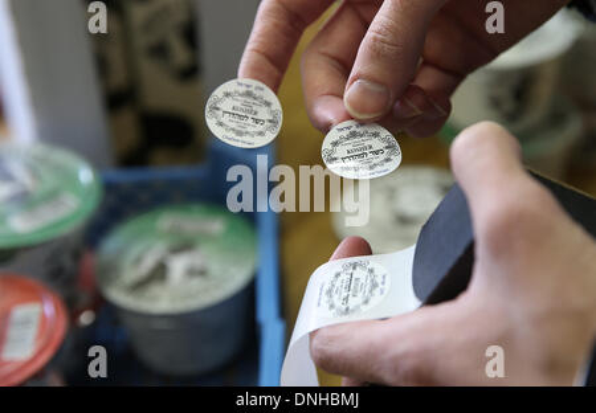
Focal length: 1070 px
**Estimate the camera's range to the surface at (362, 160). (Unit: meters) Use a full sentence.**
From the lens, the surface at (362, 160) is about 0.408 meters away.

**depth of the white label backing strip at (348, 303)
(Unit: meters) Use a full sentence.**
Seen from the camera, the white label backing strip at (348, 303) lies at a depth of 0.393 meters.

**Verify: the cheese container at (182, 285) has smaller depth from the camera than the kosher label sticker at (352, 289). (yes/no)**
No

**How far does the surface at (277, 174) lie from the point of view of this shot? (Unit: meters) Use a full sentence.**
The distance from the camera to the surface at (277, 174) comes out to 0.455 meters.

